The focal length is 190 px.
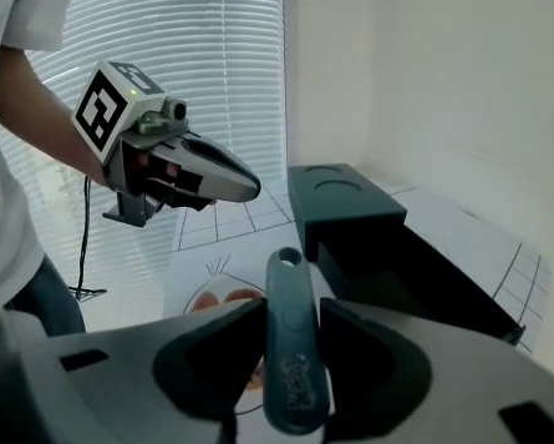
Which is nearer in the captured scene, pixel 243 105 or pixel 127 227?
pixel 243 105

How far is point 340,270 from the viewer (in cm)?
18.0

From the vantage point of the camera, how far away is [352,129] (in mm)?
539

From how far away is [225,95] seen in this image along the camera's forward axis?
420 mm

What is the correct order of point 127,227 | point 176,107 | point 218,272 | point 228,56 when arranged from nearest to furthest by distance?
point 176,107 → point 218,272 → point 228,56 → point 127,227

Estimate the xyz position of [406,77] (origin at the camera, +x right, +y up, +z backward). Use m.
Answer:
(0.344, 0.387, -0.357)

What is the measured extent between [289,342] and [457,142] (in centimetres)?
51.2

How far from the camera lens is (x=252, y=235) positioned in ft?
1.076

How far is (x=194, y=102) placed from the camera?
407 mm

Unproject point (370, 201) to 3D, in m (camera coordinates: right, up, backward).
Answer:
(0.137, 0.029, -0.255)

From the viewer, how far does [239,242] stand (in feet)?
1.026

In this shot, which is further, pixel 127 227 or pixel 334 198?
pixel 127 227

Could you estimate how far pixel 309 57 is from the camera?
15.74 inches

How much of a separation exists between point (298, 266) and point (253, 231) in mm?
227

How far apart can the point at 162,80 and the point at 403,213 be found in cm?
58.2

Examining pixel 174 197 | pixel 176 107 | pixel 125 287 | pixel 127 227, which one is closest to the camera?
pixel 176 107

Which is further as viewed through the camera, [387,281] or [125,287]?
[125,287]

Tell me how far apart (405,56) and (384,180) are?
1.183 ft

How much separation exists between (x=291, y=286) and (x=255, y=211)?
29.7cm

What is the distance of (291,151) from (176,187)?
419 mm

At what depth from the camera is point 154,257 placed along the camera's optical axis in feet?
1.898

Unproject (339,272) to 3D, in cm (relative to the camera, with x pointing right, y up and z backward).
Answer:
(6.4, -5.3, -18.5)

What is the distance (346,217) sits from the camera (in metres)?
0.226
